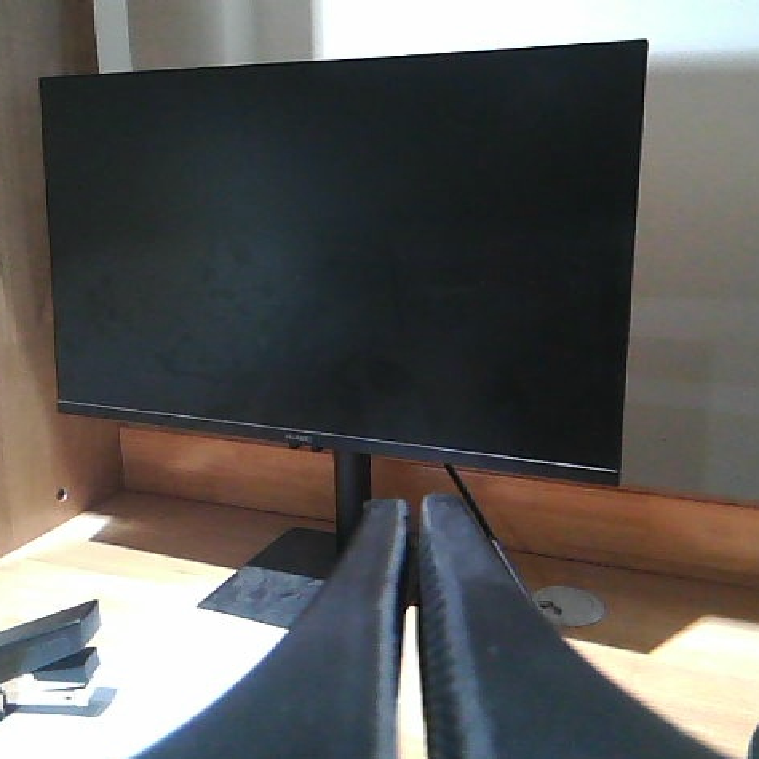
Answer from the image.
**Question:** I want to know how far the monitor is from the camera. A rough figure will do.
**Answer:** 63 cm

**Question:** I want to know how far the stapler is from the camera. A rough figure will do.
**Answer:** 54 cm

**Question:** I'm about to grab the monitor. How wide is it? A rough figure will do.
**Answer:** 31 cm

